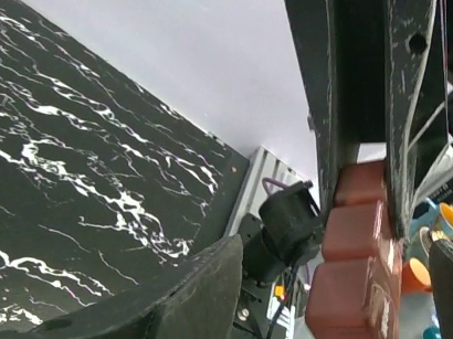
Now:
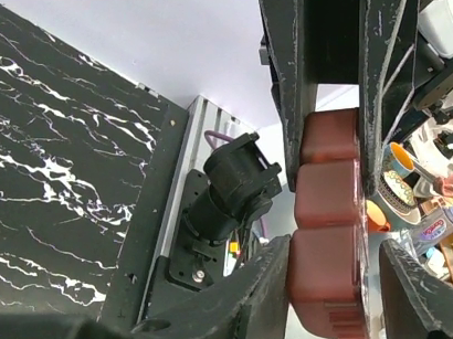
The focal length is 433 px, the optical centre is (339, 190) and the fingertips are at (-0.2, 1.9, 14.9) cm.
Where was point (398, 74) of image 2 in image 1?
[428, 128]
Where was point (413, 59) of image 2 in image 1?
[445, 116]
